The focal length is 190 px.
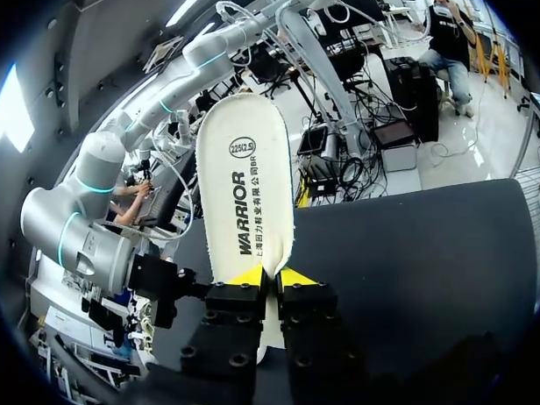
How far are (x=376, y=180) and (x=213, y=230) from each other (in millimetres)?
1190

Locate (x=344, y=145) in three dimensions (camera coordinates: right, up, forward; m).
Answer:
(0.555, 0.432, 1.268)

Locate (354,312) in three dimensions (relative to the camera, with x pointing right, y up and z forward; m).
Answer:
(0.148, -0.195, 0.260)

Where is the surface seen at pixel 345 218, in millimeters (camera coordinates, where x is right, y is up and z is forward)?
(161, -35, 370)

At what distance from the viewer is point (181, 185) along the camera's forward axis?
1.317m

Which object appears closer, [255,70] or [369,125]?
[369,125]

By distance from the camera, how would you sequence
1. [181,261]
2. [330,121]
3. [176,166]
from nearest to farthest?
1. [181,261]
2. [330,121]
3. [176,166]

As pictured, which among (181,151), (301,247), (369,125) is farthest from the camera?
(181,151)

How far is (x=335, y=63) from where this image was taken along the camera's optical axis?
0.973 metres

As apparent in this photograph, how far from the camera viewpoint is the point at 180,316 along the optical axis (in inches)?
19.78

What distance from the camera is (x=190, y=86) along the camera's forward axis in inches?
18.88

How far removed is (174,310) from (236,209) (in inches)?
9.19

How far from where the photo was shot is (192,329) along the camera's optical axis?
443 millimetres

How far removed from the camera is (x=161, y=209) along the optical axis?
1168 millimetres

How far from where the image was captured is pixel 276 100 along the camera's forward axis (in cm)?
307.2

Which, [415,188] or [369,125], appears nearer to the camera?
[415,188]

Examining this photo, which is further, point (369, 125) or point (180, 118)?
point (180, 118)

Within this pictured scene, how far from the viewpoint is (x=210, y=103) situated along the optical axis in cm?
418.4

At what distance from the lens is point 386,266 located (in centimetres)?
27.0

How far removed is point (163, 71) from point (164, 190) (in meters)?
4.983

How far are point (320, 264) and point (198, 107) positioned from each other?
4.727 metres

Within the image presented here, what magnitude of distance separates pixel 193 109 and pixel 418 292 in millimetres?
5106

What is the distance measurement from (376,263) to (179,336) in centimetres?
64.0
